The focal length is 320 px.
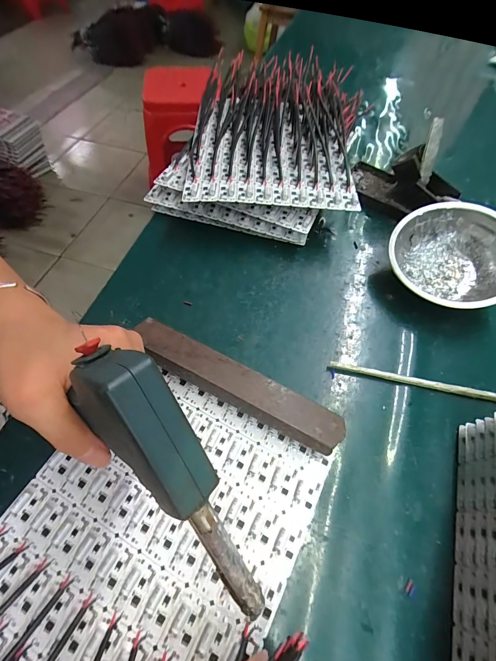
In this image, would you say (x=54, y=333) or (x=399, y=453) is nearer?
(x=54, y=333)

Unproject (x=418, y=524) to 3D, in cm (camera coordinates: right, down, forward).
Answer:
(13.0, 14.7, 24.0)

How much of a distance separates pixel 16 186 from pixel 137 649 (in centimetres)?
143.2

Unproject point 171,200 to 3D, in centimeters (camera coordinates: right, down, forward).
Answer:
(-9.3, -15.8, 38.4)

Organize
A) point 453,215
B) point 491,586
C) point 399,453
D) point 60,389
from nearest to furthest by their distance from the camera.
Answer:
point 60,389 → point 491,586 → point 399,453 → point 453,215

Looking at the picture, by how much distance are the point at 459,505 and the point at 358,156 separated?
1.588ft

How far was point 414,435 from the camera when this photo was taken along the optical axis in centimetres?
27.3

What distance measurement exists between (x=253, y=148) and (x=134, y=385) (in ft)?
1.193

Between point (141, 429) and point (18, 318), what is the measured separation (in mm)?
143

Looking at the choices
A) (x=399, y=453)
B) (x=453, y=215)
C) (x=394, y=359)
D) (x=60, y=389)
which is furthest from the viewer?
(x=453, y=215)

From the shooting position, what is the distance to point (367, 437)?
27.2 centimetres

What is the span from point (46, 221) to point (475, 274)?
1.443 meters

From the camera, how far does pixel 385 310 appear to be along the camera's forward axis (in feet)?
1.119

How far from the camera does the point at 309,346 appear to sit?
1.030 ft

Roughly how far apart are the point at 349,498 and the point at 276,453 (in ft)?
0.212

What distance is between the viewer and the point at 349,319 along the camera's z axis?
330mm

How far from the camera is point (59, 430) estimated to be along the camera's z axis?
6.96 inches

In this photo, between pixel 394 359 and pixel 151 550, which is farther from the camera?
pixel 394 359

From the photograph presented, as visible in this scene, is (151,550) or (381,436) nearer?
(151,550)

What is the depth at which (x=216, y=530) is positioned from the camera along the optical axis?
16.9 cm

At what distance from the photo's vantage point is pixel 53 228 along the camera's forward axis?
1252 millimetres

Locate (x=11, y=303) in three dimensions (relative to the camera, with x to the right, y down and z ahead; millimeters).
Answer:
(-174, -20, 233)

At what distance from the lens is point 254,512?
0.783ft
